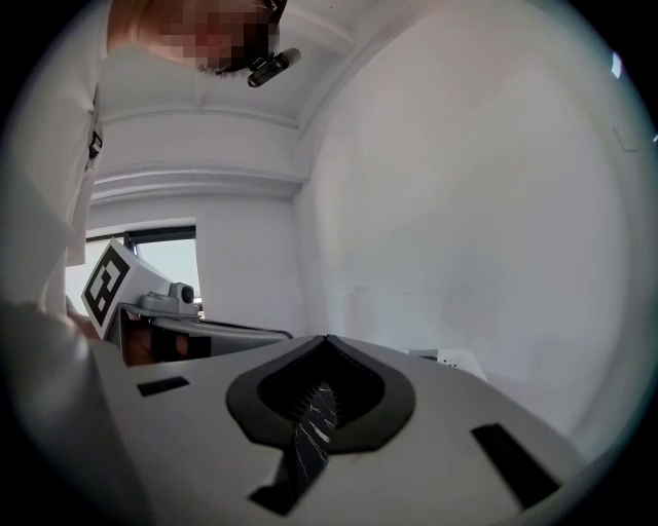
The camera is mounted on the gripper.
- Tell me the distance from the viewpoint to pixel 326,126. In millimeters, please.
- Around 1094 mm.
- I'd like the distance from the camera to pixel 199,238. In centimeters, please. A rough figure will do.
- It's roughly 125 cm from the lens.
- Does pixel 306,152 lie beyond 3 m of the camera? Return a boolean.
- false
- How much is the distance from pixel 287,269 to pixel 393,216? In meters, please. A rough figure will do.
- roughly 1.32 m
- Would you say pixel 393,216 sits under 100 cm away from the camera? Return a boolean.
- true
